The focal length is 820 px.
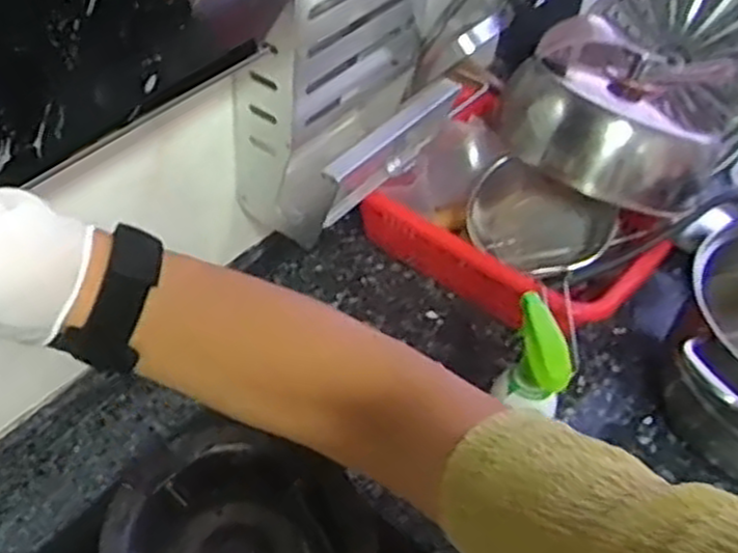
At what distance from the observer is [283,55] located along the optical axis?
30.91 inches

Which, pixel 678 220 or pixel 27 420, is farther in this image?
pixel 678 220

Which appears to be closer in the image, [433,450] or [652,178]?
[433,450]

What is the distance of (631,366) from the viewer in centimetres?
102.9

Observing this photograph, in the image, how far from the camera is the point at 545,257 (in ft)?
3.475

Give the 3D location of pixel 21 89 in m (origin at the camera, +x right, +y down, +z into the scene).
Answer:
(-0.204, -0.110, 0.474)

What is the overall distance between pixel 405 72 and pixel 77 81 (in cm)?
38.8

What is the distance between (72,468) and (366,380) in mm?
569

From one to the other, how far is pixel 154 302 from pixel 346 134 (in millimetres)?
724

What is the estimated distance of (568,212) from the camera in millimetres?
1061

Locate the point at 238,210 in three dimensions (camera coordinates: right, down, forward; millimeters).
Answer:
(-156, -78, 965)

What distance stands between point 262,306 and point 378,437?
84 mm

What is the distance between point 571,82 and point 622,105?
8.4cm

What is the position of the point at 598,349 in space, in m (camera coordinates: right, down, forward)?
(0.287, 0.093, 1.058)

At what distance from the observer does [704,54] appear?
1153 millimetres

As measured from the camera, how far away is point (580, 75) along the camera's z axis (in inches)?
41.42

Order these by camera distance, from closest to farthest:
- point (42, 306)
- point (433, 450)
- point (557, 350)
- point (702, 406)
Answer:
point (42, 306) → point (433, 450) → point (557, 350) → point (702, 406)

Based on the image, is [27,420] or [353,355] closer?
[353,355]

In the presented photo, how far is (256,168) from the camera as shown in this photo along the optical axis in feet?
2.908

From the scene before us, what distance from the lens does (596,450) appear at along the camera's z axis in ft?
1.160

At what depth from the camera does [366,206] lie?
1.040 metres

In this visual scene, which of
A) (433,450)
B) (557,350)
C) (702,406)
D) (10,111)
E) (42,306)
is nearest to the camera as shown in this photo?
(42,306)

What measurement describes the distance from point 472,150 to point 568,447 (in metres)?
0.742
